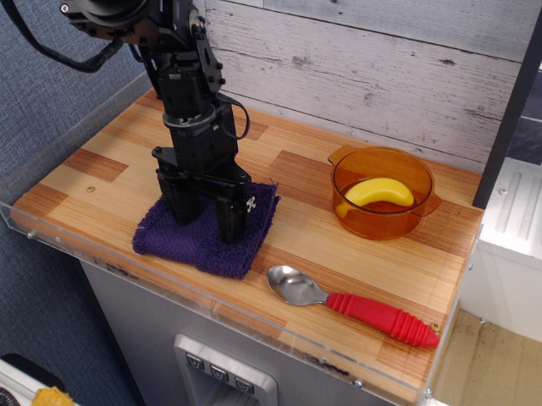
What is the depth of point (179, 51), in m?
0.346
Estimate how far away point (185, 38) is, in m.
0.331
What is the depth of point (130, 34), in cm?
31.3
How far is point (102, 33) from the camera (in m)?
0.310
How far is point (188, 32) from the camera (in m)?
0.334
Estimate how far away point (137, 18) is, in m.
0.275
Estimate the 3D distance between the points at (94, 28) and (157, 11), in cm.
3.8
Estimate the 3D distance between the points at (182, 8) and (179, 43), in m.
0.021
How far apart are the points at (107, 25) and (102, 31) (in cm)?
1.1
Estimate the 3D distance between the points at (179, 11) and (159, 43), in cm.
2.4
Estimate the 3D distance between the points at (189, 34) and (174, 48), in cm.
1.4
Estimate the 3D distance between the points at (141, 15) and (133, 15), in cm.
0.4
